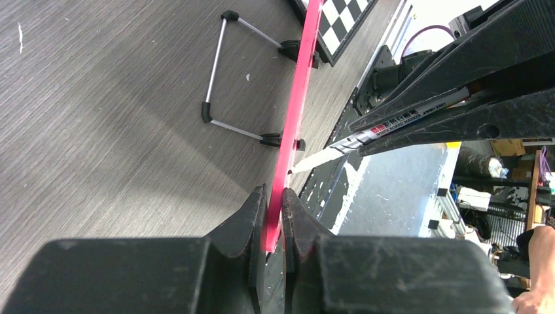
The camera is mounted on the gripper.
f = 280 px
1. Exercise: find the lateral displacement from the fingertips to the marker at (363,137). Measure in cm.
Right 5.9 cm
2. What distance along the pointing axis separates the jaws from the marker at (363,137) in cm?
4.8 cm
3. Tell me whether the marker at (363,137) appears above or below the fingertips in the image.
Above
